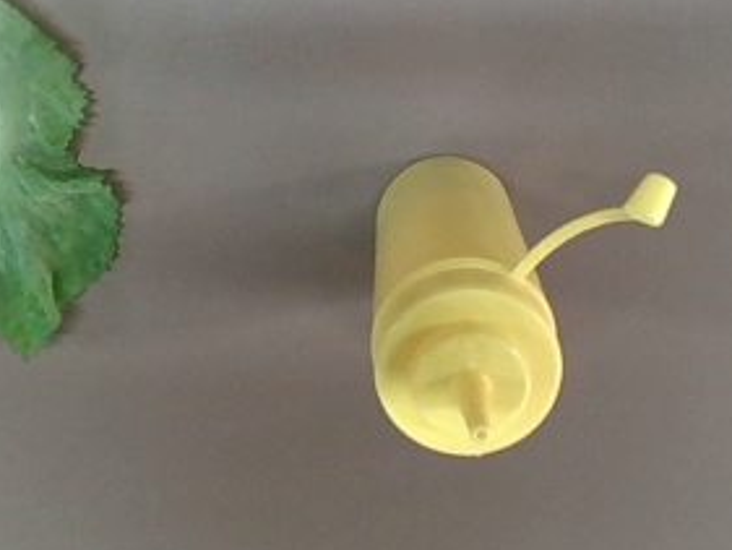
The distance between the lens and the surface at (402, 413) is 335 mm.
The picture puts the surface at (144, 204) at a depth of 486 mm.
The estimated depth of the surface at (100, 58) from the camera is 461 mm.
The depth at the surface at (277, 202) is 484 mm.
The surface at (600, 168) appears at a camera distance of 473 mm.
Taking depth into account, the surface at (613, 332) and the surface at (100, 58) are 280 mm apart.
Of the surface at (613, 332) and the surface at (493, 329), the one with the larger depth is the surface at (613, 332).
